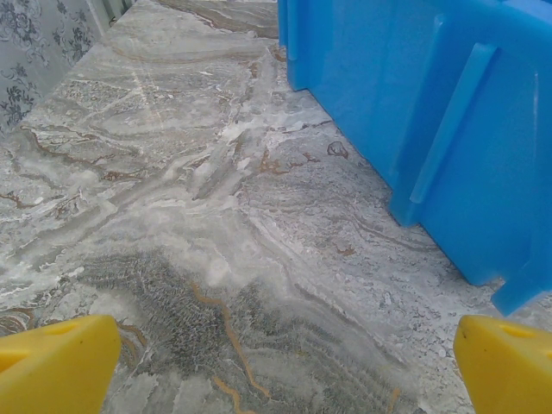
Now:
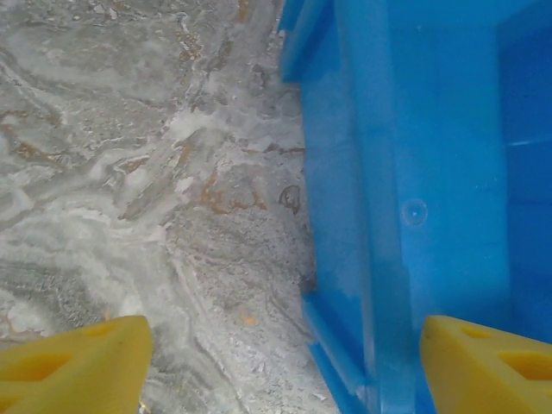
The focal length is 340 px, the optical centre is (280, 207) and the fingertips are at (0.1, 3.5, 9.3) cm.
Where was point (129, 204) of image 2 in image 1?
[200, 188]
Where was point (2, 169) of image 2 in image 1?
[92, 192]
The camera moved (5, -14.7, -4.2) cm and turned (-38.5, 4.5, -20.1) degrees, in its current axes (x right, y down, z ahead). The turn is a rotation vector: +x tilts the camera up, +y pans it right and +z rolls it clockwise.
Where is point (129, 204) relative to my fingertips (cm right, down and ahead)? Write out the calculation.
Same point in image 1: (200, 188)
Lens distortion: small
With the camera's turn undone = (200, 188) rotated by (38.5, -4.5, 20.1) degrees = (203, -145)
Parallax in y = -145 - 204 = -349 px
Pixels from centre = -145 - 207 = -352 px
Depth = (focal length · move down - pixels from centre · move ahead) / parallax = (340 · (-14.7) - (-352) · (-4.2)) / (-349) = (-4998 - 1478.4) / (-349) = -6476.4 / (-349) = 18.6 cm
Right of the camera = (x - centre x) · depth / focal length = (129 - 280) · 18.6 / 340 = -8.3 cm
Down from the camera = (y - centre y) · depth / focal length = (204 - 207) · 18.6 / 340 = -0.2 cm
From the fingertips = (right, down, depth) - fingertips = (-8.3, -0.2, 18.6) - (0.1, 3.5, 9.3) = (-8.4, -3.7, 9.3) cm
Would closing now pinch that exact spot? no
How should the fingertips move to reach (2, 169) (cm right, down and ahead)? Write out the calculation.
Same point in image 1: (92, 192)
Lens distortion: small
With the camera's turn undone = (92, 192) rotated by (38.5, -4.5, 20.1) degrees = (40, -217)
Parallax in y = -217 - 169 = -386 px
Pixels from centre = -217 - 207 = -424 px
Depth = (focal length · move down - pixels from centre · move ahead) / parallax = (340 · (-14.7) - (-424) · (-4.2)) / (-386) = (-4998 - 1780.8) / (-386) = -6778.8 / (-386) = 17.6 cm
Right of the camera ≈ -14.6 cm
Down from the camera ≈ -2.0 cm
From the fingertips = (right, down, depth) - fingertips = (-14.6, -2.0, 17.6) - (0.1, 3.5, 9.3) = (-14.7, -5.5, 8.3) cm
Would closing now pinch that exact spot? no
